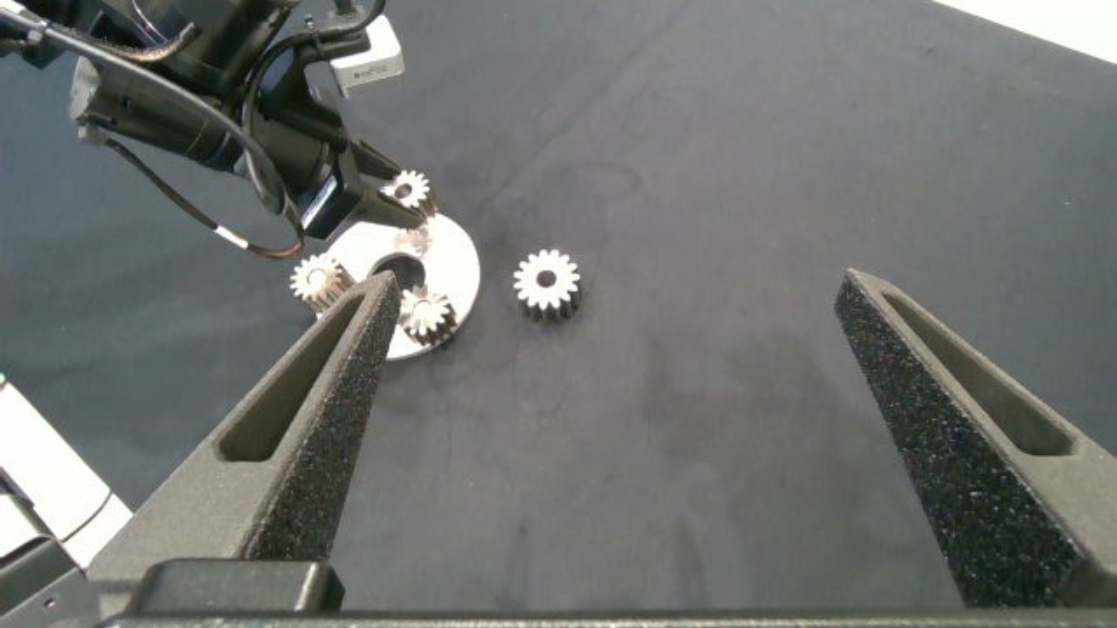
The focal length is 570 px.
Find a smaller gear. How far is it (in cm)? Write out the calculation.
Position in the image: (548, 279)
Opposite edges: (547, 252), (547, 320)
Apparent size = 320 − 252 = 68 px
Actual size ≈ 5.4 cm
Depth = focal length × actual size / apparent size = 570 × 5.4 / 68 = 45.3 cm
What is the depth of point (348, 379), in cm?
9.6
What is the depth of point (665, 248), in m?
0.47
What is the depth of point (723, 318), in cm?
44.4
